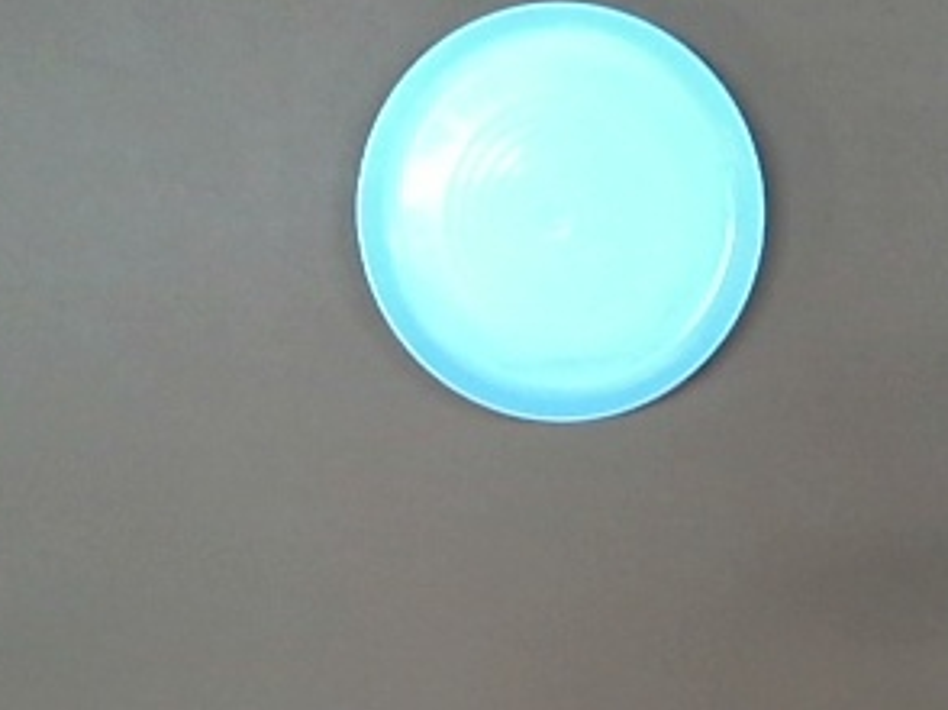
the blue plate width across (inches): 7.2
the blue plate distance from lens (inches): 22.6
